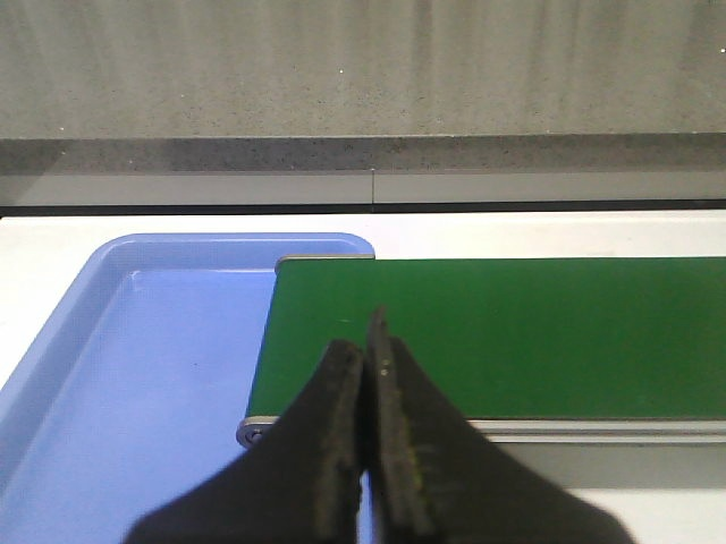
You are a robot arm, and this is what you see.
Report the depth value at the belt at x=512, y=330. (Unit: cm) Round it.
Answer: 38
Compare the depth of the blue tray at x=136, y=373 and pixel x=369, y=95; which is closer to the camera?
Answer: blue tray at x=136, y=373
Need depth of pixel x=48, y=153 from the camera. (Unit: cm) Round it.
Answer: 59
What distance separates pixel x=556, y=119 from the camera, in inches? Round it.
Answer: 23
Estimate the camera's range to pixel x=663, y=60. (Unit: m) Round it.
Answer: 0.72
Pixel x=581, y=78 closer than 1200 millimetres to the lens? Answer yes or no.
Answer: Yes.
